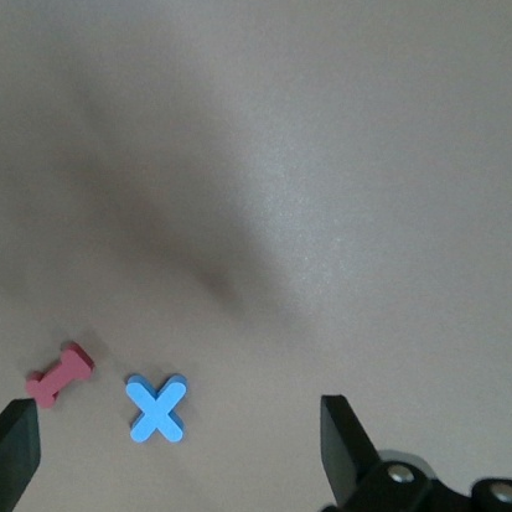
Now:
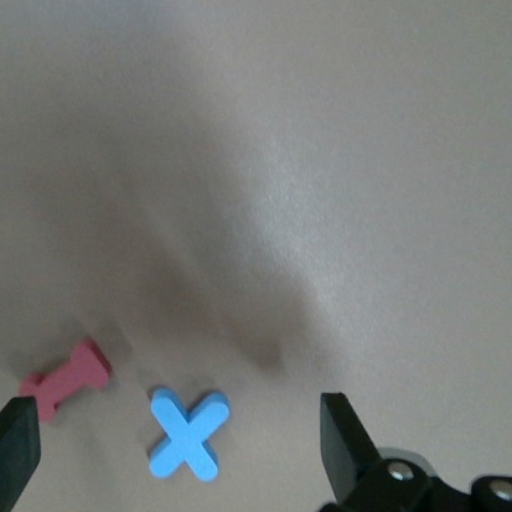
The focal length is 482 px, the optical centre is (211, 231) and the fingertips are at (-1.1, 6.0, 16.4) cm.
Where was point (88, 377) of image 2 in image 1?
[76, 372]
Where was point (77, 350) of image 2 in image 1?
[65, 353]
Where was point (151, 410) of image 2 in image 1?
[127, 393]
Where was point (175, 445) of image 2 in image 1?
[148, 418]
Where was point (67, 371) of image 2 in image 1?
[59, 369]
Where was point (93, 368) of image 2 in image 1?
[79, 366]
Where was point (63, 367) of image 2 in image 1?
[56, 367]
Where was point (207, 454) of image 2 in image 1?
[174, 422]
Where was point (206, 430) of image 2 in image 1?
[170, 404]
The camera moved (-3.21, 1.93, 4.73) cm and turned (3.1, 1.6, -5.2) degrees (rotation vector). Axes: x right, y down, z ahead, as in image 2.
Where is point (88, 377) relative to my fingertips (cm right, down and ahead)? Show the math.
In image 1: (76, 372)
Lens distortion: small
Corrected for the turn = (76, 372) rotated by (-3.1, -1.6, 5.2) degrees = (45, 388)
Parallax in x = 45 - 88 = -43 px
Pixels from centre = 45 - 211 = -166 px
Depth = (focal length × move right - pixels from centre × move ahead) / parallax = (482 × (-3.21) - (-166) × 4.73) / (-43) = (-1547.22 - (-785.18)) / (-43) = -762.04 / (-43) = 17.7 cm
Right of the camera = (x - centre x) × depth / focal length = (88 - 211) × 17.7 / 482 = -4.5 cm
Down from the camera = (y - centre y) × depth / focal length = (377 - 231) × 17.7 / 482 = 5.4 cm
From the fingertips = (right, down, depth) - fingertips = (-4.5, 5.4, 17.7) - (-1.1, 6.0, 16.4) = (-3.4, -0.6, 1.3) cm
Between the fingers? no
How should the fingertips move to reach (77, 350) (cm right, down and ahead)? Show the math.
In image 1: (65, 353)
Lens distortion: small
Corrected for the turn = (65, 353) rotated by (-3.1, -1.6, 5.2) degrees = (36, 368)
Parallax in x = 36 - 77 = -41 px
Pixels from centre = 36 - 211 = -175 px
Depth = (focal length × move right - pixels from centre × move ahead) / parallax = (482 × (-3.21) - (-175) × 4.73) / (-41) = (-1547.22 - (-827.75)) / (-41) = -719.47 / (-41) = 17.5 cm
Right of the camera = (x - centre x) × depth / focal length = (77 - 211) × 17.5 / 482 = -4.9 cm
Down from the camera = (y - centre y) × depth / focal length = (350 - 231) × 17.5 / 482 = 4.3 cm
From the fingertips = (right, down, depth) - fingertips = (-4.9, 4.3, 17.5) - (-1.1, 6.0, 16.4) = (-3.8, -1.7, 1.1) cm
Between the fingers? maybe
